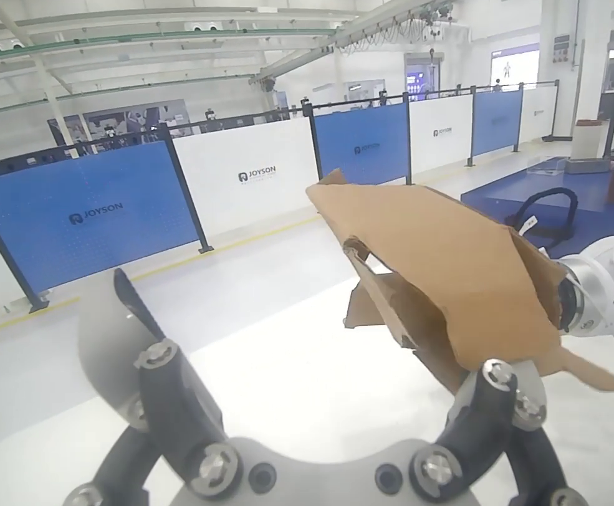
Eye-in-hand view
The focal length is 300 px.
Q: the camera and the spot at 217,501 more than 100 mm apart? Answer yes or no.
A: no
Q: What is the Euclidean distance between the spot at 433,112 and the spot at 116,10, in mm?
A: 4691 mm
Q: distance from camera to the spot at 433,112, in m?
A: 3.925 m
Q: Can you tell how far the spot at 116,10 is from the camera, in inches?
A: 170.5 in
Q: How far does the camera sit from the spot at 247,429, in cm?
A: 41.5 cm
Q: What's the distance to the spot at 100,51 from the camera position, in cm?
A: 466.0 cm
